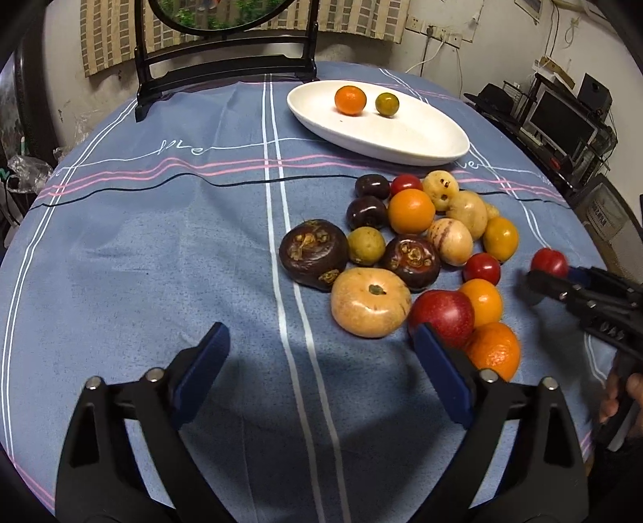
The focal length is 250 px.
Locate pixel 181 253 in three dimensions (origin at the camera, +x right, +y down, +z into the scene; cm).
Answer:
(-9.5, -0.1, 14.9)

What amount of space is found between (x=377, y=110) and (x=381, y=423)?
38.3 centimetres

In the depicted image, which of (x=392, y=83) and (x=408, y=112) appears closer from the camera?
(x=408, y=112)

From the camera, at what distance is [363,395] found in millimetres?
118

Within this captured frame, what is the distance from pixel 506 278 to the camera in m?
0.175

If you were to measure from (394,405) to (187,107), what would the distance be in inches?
18.26

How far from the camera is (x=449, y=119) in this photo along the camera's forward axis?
31.1 centimetres

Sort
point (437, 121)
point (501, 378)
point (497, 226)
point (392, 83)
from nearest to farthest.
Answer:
1. point (501, 378)
2. point (497, 226)
3. point (437, 121)
4. point (392, 83)

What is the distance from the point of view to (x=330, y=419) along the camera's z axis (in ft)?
0.353

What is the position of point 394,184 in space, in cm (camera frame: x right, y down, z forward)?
(6.3, -6.1, 20.2)

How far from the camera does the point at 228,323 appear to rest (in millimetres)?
134

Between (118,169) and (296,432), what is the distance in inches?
12.38

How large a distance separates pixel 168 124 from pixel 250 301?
1.027ft

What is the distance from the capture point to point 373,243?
158 mm

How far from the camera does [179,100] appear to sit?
0.331 meters

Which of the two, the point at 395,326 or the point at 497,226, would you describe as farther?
the point at 497,226

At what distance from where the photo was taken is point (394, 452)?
0.315 ft

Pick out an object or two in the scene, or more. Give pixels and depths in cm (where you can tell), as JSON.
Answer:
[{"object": "monitor", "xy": [563, 120]}, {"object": "tan fruit", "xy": [369, 301], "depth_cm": 12.6}]
